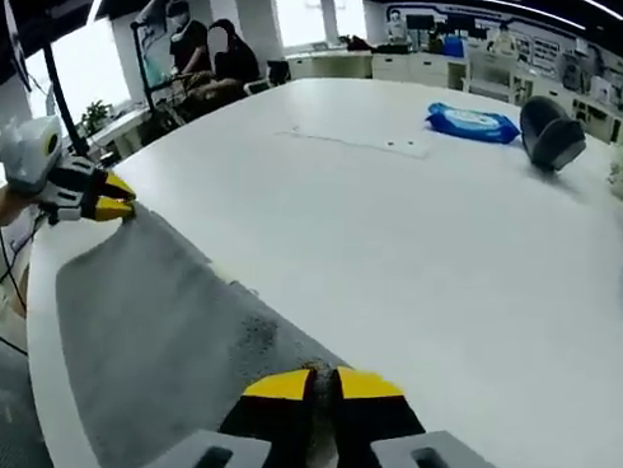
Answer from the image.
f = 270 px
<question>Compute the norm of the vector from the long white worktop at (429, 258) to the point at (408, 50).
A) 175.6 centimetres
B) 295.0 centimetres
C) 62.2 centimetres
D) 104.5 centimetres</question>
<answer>B</answer>
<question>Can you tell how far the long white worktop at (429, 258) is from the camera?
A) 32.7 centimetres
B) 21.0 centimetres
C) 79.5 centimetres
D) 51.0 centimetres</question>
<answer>B</answer>
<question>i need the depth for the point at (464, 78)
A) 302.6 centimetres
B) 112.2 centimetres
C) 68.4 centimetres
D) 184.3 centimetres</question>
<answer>D</answer>
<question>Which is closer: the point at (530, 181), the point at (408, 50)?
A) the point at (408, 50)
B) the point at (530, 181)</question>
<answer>B</answer>
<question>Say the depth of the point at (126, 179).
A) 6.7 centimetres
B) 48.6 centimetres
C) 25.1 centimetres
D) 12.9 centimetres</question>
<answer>B</answer>
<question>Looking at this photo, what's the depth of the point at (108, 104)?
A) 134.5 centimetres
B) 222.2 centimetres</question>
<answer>B</answer>
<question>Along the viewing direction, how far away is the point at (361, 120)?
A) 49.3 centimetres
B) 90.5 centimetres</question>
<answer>A</answer>
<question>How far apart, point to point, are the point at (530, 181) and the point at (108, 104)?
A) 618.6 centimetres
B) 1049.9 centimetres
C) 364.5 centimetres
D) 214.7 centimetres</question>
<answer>C</answer>
